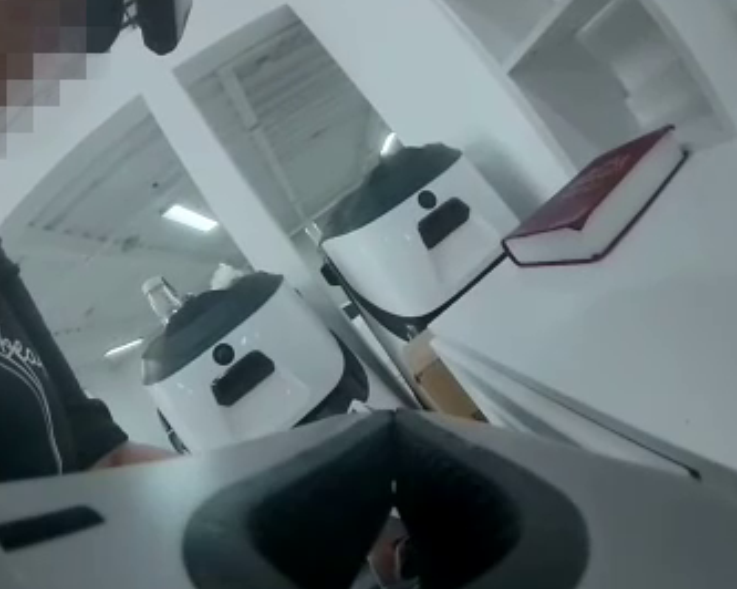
Please tell me whether the surface at <187, 251> or the surface at <226, 342> is farther from the camera. Answer in a sentence. The surface at <187, 251> is further.
Tell me the distance from the viewpoint to the surface at <549, 36>. In inches, please. Tell me briefly. Looks like 14.6 inches.
Guess how far the surface at <419, 45> is from the lens. In inches, please. Tell me briefly. Estimated at 36.2 inches.
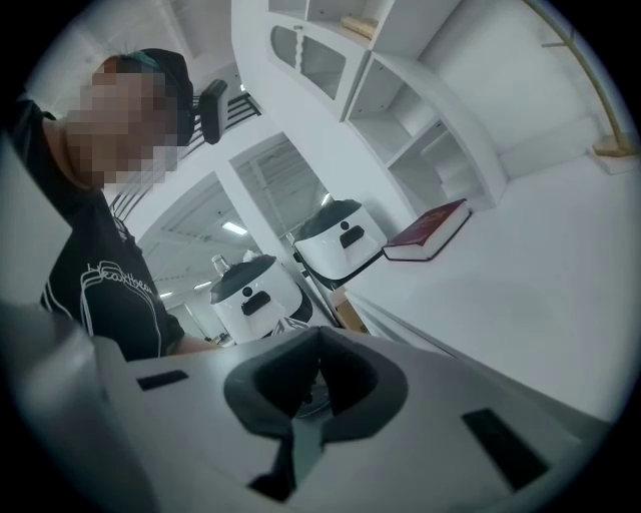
Please tell me whether the surface at <408, 149> or the surface at <314, 279> is farther from the camera. Answer in a sentence. The surface at <314, 279> is further.
Tell me the distance from the viewpoint to the surface at <214, 275>. In inches, please. Tell me briefly. Looks like 197.2 inches.
Guess how far the surface at <408, 249> is from the lens. In inches, please. Tell me briefly. Estimated at 12.1 inches.
